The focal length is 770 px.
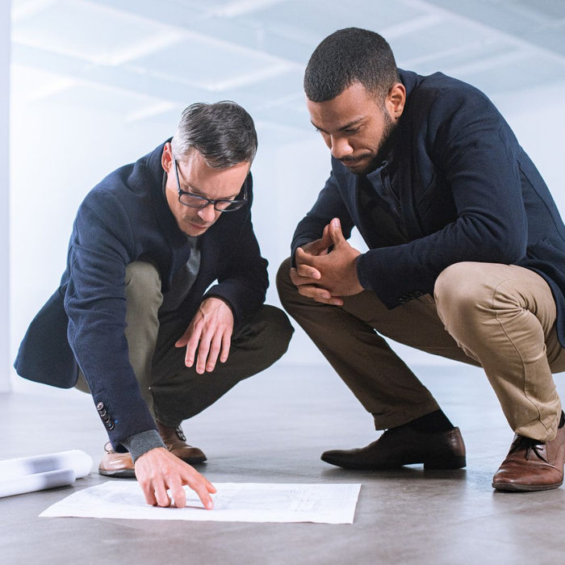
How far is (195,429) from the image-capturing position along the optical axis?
9.37 ft

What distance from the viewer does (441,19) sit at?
21.3ft

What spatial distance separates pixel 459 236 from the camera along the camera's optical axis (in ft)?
5.37

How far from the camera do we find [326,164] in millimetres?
9383

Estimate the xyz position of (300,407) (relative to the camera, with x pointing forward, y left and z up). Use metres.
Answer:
(3.64, -0.09, -0.59)

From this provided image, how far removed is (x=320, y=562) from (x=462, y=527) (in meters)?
0.32

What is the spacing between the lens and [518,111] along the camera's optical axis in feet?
25.4

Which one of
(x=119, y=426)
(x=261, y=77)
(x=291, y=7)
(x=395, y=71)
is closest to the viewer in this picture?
(x=119, y=426)

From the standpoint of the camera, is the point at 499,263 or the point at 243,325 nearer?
the point at 499,263

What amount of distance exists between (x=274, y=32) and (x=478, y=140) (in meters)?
5.64

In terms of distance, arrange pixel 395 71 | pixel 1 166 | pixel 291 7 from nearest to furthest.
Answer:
pixel 395 71, pixel 1 166, pixel 291 7

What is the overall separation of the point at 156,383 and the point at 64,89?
257 inches

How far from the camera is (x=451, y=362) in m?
8.38

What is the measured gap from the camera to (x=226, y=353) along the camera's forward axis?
184 cm

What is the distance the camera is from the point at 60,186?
757 centimetres

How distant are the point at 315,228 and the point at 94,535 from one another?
115 cm

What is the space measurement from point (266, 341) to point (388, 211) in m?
0.50

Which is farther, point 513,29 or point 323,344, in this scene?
point 513,29

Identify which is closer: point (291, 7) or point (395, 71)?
point (395, 71)

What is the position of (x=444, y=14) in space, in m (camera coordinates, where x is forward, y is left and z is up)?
(5.97, -1.26, 2.08)

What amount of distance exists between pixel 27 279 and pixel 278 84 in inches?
132

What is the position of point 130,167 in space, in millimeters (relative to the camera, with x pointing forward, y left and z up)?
(2047, 405, 306)

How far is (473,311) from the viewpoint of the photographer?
62.1 inches
